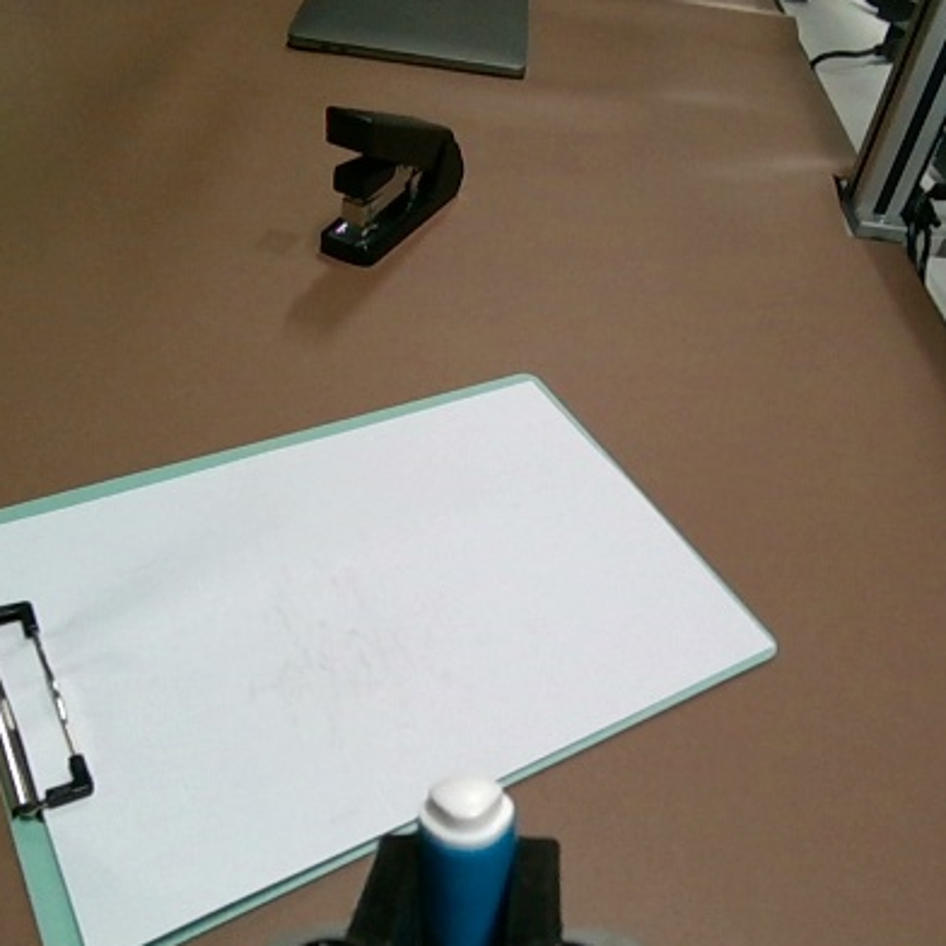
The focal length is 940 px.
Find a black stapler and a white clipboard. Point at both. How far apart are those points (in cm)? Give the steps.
Black stapler: at (392, 184), depth ≈ 60.2 cm
White clipboard: at (336, 640), depth ≈ 39.1 cm
Gap across the image ≈ 27.7 cm
Depth gap = 60.2 - 39.1 = 21.1 cm
Distance = √(gap across the image² + depth gap²) = √(27.7² + 21.1²) = 34.8 cm
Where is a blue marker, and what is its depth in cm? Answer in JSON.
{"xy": [466, 930], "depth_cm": 14.1}
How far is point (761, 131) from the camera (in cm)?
83.7
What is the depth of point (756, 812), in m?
0.368
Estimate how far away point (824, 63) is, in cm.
100.7
